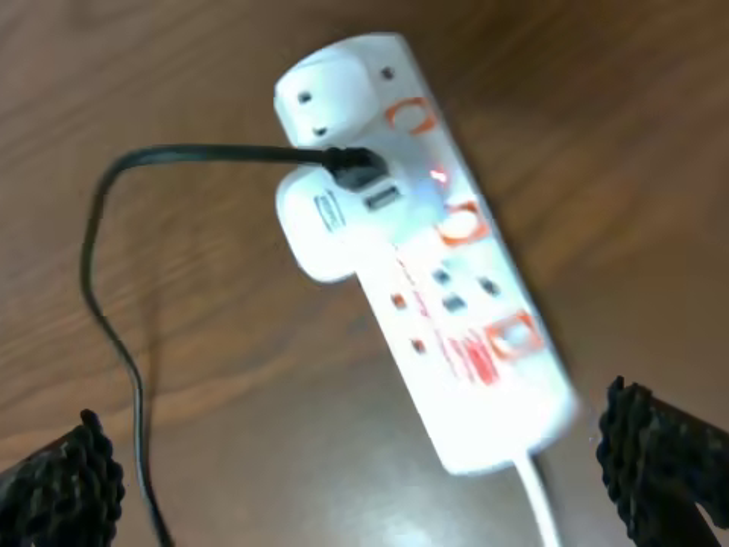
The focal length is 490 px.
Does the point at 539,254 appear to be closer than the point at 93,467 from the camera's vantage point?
No

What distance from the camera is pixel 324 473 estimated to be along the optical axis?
26.3 centimetres

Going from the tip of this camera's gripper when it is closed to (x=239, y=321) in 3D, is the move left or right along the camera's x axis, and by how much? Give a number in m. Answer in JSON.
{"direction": "left", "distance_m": 0.066}

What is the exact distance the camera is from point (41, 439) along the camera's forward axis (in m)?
0.310

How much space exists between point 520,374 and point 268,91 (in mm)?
195

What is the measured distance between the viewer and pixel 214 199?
10.95 inches

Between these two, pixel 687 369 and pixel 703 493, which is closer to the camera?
pixel 703 493

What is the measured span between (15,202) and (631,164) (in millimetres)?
362

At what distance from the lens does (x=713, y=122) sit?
0.220 m

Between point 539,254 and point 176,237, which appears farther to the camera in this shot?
point 176,237

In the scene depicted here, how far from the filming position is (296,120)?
236 millimetres

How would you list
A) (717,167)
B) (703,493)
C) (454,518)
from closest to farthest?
(703,493) < (717,167) < (454,518)

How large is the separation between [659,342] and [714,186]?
72 millimetres

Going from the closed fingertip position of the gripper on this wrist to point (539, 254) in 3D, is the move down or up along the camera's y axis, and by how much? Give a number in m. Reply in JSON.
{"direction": "up", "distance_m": 0.043}

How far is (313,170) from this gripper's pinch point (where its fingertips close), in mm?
131

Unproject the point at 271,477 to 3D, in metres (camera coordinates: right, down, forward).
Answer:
(-0.052, 0.113, 0.271)

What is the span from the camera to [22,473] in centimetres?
7.1

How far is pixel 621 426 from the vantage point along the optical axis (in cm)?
8.7

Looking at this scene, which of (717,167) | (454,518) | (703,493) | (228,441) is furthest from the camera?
(228,441)

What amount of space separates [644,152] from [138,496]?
331 millimetres

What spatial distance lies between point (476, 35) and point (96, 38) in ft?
0.757

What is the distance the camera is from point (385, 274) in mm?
228

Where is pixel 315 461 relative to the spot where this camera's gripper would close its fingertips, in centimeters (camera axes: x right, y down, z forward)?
(-2.2, 6.7, 17.0)

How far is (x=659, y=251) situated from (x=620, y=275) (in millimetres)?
19

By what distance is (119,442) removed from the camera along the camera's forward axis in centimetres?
29.5

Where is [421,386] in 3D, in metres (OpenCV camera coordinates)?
(0.026, 0.051, 0.226)

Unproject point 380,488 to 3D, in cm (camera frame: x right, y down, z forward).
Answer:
(0.8, 11.1, 25.6)
